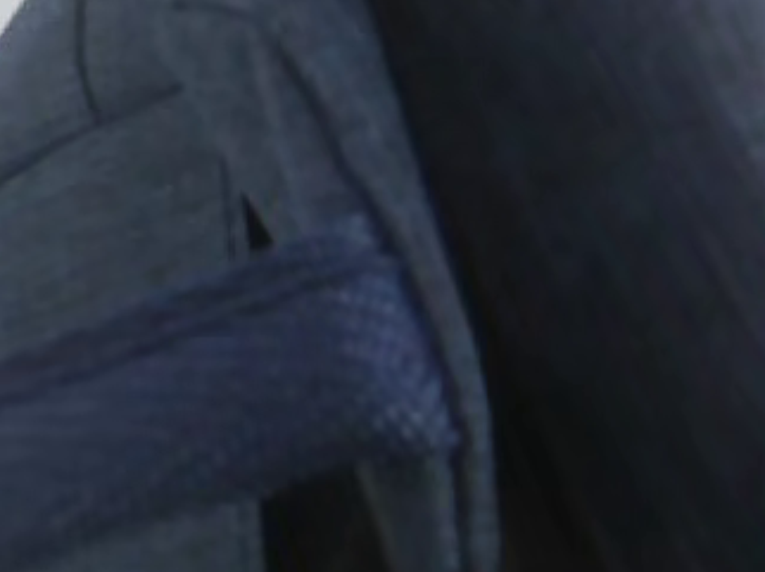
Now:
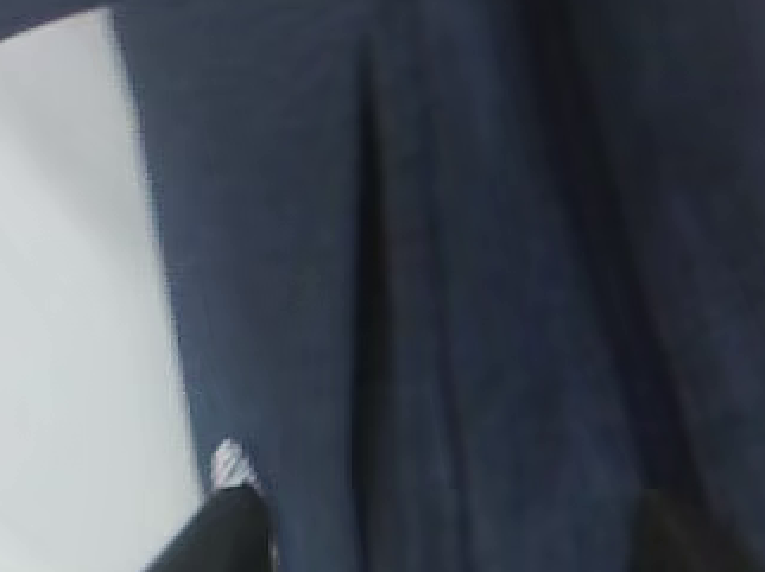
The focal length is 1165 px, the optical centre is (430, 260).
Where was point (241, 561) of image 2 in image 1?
on the gripper
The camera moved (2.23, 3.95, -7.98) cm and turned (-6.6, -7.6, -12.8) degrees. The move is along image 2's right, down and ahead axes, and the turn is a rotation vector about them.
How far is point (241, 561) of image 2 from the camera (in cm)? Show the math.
In image 1: it moves with the camera, so can't triangulate
Estimated depth ≈ 10.0 cm
